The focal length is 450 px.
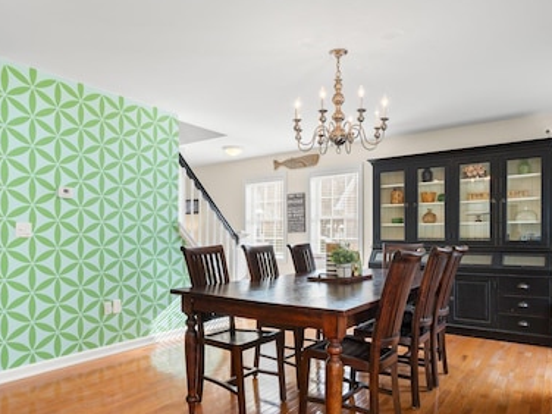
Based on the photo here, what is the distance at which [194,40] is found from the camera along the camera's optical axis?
10.2 ft

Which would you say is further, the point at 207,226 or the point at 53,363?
the point at 207,226

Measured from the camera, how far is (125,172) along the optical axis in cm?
426

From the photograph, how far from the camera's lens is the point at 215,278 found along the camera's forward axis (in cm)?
327

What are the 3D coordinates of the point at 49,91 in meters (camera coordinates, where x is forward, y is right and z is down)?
(3.67, -1.88, -0.94)

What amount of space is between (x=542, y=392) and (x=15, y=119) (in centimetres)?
439

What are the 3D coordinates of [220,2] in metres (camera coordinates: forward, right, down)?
(2.64, -0.32, -1.16)

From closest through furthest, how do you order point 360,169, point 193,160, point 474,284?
1. point 474,284
2. point 360,169
3. point 193,160

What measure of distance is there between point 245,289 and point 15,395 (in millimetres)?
1821

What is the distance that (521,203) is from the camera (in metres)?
4.96

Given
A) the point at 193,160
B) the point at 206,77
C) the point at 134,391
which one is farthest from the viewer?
the point at 193,160

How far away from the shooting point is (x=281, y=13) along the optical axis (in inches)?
109

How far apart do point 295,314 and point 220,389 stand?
126 cm

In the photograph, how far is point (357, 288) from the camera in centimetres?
296

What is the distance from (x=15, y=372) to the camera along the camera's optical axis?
128 inches

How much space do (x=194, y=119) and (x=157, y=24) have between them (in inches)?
87.7

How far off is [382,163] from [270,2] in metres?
3.43

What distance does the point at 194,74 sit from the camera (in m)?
3.74

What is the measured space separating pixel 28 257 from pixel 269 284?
6.44 feet

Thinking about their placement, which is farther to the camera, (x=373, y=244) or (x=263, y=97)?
(x=373, y=244)

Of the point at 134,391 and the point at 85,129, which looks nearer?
the point at 134,391

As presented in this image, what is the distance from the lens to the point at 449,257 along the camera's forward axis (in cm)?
329

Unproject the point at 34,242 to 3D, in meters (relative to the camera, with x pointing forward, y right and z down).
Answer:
(3.51, -1.96, 0.30)
